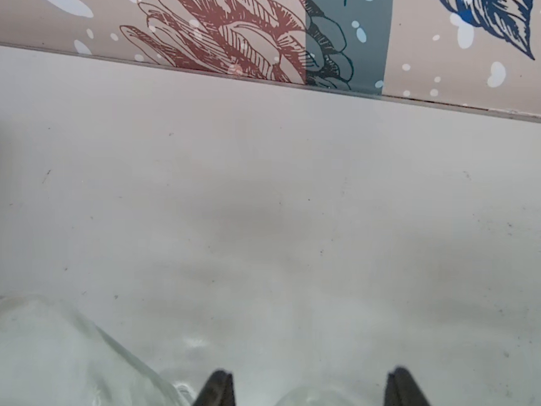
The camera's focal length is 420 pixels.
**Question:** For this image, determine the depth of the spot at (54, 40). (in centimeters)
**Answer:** The camera is 52.8 centimeters from the spot at (54, 40).

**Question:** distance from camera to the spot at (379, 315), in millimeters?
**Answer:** I'd say 323 millimeters.

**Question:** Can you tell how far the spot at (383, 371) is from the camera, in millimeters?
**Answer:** Roughly 304 millimeters.

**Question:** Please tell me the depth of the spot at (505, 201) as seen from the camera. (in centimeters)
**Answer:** Approximately 35.7 centimeters.

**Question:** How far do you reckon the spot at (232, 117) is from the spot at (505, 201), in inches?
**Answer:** Approximately 10.6 inches.

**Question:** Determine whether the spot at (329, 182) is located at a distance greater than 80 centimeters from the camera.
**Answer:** Nope

